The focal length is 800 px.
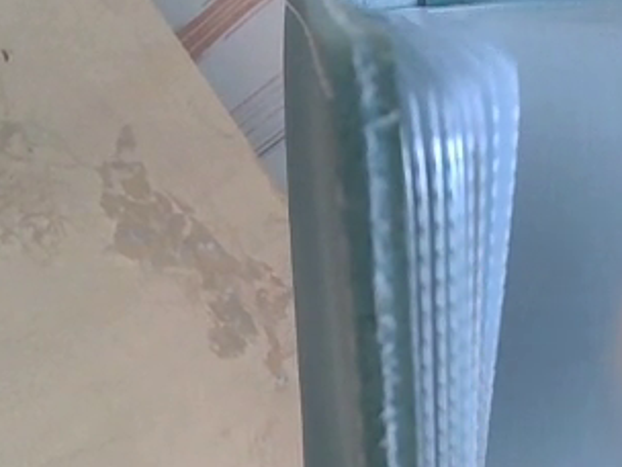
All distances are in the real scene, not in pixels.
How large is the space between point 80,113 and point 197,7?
27.5 centimetres

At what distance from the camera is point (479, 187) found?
60 millimetres

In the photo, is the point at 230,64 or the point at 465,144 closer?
the point at 465,144

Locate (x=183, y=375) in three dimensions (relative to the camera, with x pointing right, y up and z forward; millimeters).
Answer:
(-73, -83, 469)

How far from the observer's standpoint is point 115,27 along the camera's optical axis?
0.63m

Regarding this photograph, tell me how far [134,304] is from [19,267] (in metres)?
0.07

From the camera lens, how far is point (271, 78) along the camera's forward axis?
76.6 cm

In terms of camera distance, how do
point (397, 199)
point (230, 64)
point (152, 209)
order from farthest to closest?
point (230, 64) → point (152, 209) → point (397, 199)

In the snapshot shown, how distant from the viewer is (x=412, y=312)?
0.197 feet

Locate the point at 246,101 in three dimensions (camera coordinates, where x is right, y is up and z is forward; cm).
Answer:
(-5.8, 12.1, 77.8)

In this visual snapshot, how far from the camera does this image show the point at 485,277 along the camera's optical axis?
0.06 meters

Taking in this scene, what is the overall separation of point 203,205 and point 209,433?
0.19m

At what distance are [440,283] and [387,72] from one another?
0.02 metres

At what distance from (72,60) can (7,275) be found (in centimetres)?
20.3

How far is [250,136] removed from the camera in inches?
30.88

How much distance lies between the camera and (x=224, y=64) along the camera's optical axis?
2.551ft

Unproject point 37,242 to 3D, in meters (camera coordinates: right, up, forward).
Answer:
(-0.142, -0.006, 0.440)

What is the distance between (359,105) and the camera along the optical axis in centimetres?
5.7

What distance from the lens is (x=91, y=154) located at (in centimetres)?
52.0

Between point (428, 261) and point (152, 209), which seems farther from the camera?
point (152, 209)

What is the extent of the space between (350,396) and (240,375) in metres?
0.46

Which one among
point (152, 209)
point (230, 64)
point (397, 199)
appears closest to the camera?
point (397, 199)
